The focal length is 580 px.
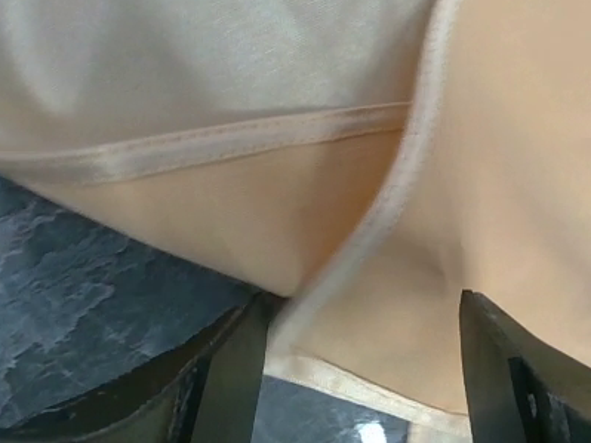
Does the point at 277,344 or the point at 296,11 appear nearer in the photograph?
the point at 296,11

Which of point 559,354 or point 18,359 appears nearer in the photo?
point 559,354

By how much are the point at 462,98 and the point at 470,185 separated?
26 millimetres

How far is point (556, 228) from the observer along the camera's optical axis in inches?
7.38

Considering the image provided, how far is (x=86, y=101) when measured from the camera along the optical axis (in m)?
0.129

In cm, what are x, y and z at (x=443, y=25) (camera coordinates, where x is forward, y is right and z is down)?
(15.4, 4.0, -5.3)

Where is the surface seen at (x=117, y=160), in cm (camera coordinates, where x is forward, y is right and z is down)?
(13.4, -3.9, -1.3)

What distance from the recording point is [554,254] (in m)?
0.190

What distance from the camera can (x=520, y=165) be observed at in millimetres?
175

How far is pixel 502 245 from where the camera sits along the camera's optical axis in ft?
0.590

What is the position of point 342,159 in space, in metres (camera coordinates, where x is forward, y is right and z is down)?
(0.153, 0.013, -0.016)

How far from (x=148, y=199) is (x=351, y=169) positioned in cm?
5.2

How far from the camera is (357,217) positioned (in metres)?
0.159

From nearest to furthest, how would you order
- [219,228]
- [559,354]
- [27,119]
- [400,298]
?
[559,354] < [27,119] < [219,228] < [400,298]

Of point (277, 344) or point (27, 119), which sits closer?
point (27, 119)

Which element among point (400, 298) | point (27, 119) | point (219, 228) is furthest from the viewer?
point (400, 298)

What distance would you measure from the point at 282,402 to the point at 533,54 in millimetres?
126

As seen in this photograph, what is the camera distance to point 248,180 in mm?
146

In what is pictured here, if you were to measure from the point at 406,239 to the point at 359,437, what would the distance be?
66 mm

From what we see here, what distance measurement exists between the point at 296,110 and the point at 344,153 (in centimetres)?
1.7

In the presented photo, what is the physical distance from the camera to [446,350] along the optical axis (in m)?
0.182

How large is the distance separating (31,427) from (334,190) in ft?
0.323

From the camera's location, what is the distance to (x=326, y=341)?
0.544 feet
